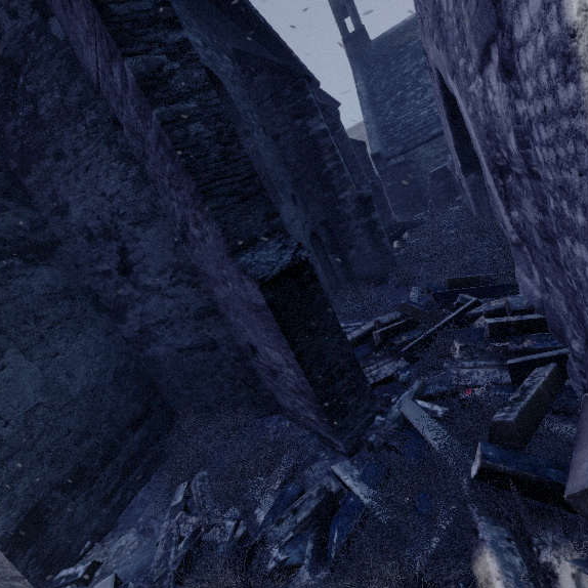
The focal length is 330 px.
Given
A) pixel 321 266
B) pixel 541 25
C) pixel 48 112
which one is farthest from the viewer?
pixel 321 266

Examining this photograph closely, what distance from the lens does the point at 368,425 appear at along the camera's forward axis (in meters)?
3.54

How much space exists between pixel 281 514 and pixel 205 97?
387cm

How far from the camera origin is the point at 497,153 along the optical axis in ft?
9.56

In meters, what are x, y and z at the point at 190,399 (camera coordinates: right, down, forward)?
(-1.67, 1.70, 5.42)

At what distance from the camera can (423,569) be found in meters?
1.99

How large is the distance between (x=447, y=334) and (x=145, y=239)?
4161 mm

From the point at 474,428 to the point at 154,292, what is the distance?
4.24 m

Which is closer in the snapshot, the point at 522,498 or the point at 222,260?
the point at 522,498

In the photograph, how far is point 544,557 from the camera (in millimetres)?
1789

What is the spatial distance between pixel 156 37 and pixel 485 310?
15.1ft

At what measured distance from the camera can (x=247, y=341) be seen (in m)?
4.20

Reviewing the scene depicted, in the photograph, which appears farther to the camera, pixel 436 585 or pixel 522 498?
pixel 522 498

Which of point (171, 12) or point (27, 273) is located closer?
point (171, 12)

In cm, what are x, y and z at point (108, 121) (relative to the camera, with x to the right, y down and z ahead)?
(-223, -208, 399)

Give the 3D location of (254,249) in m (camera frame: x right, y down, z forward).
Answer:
(-0.38, -0.44, 3.19)

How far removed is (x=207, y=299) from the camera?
14.9 feet

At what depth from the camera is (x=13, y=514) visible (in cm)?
358

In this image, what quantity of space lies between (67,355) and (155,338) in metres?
1.10

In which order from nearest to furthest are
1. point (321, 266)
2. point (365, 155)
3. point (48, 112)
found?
point (48, 112) → point (321, 266) → point (365, 155)

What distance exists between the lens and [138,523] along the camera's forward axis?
13.6 feet

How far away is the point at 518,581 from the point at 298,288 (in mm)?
2438

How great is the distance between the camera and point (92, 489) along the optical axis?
168 inches
